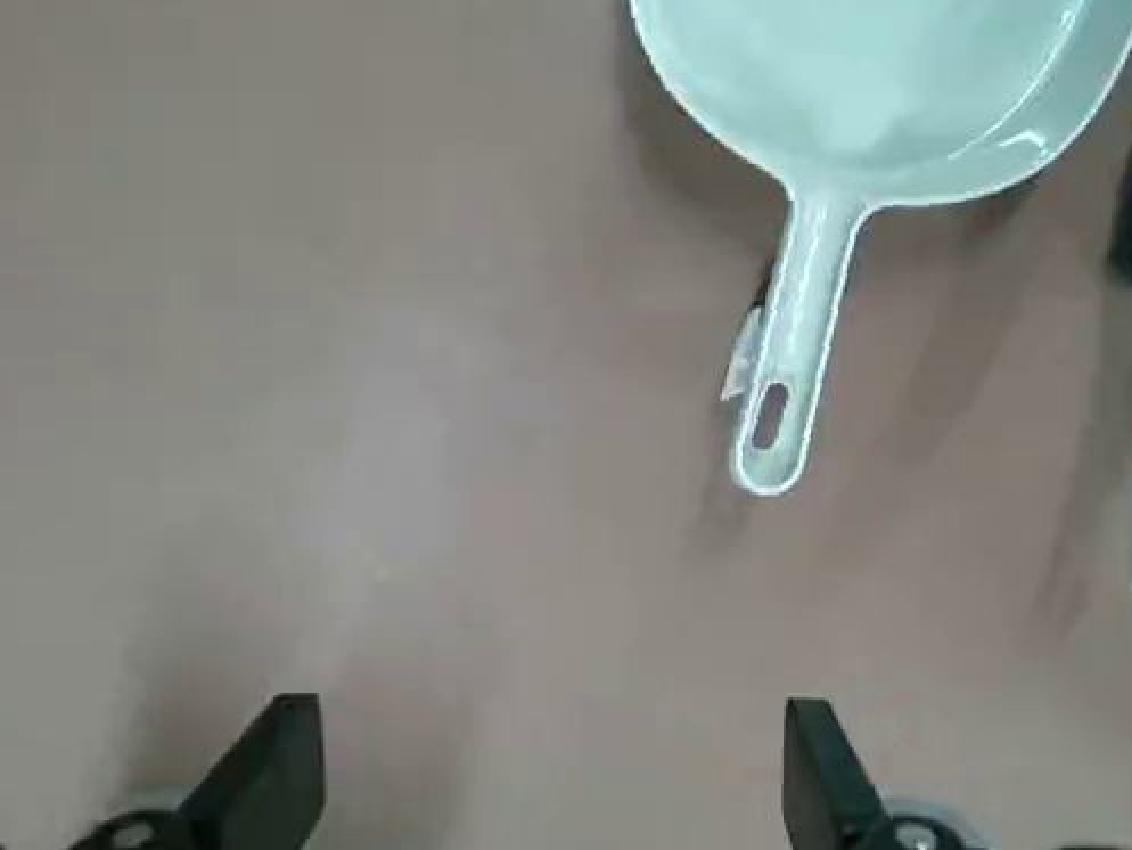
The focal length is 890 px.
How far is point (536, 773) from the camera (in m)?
0.51
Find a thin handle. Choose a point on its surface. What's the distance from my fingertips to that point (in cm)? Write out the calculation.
Where the fingertips would meet: at (558, 718), depth ≈ 15.6 cm
Thin handle: at (800, 311), depth ≈ 36.9 cm
Forward = object depth - fingertip depth = 36.9 - 15.6 = 21.3 cm
Right of the fingertips ≈ 9.0 cm
Down from the fingertips ≈ -10.1 cm
Straight-line distance = √(forward² + right² + down²) = √(21.3² + 9.0² + (-10.1)²) = 25.2 cm
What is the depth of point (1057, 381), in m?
0.45
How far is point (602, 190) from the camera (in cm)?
42.3
